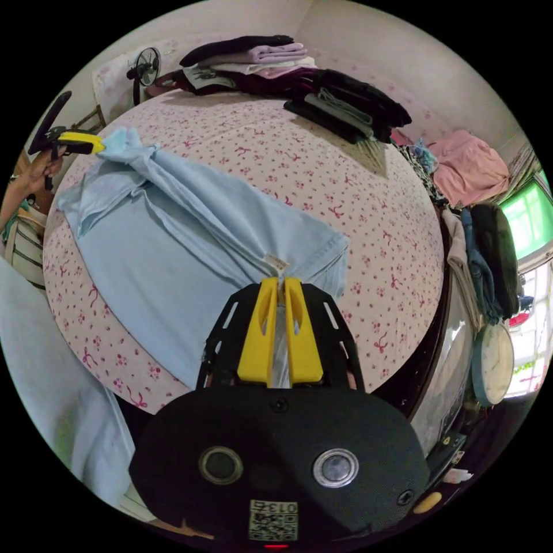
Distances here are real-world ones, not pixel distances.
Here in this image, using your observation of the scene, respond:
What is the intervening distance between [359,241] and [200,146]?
1.012ft

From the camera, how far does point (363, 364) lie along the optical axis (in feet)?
0.559

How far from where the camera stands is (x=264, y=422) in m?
0.039

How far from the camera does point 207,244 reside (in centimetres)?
16.0

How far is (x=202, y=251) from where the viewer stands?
0.515ft

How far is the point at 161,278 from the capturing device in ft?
0.460

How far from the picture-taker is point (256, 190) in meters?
0.182

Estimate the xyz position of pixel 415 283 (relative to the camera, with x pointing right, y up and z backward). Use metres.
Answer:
(0.251, -0.004, -0.229)

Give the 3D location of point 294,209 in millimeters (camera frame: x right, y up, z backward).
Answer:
(21, 91, -193)

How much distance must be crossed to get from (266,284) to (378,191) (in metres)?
0.335

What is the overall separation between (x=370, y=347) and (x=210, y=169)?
31.9cm

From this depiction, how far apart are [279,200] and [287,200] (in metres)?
0.012

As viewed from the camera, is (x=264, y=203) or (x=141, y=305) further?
(x=264, y=203)

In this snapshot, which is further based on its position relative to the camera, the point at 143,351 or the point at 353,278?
the point at 353,278

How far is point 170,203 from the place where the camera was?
6.34 inches

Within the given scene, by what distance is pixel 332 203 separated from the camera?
0.224 metres

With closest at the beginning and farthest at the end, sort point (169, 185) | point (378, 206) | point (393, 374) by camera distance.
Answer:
point (169, 185) → point (393, 374) → point (378, 206)

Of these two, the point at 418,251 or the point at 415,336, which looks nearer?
the point at 415,336

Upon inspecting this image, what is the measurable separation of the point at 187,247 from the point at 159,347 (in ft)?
0.347

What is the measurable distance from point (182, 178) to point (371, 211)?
11.93 inches

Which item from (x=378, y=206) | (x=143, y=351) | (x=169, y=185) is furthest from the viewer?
(x=378, y=206)

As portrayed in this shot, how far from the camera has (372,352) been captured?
0.176m

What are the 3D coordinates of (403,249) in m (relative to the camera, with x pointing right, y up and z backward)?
(0.233, 0.058, -0.242)
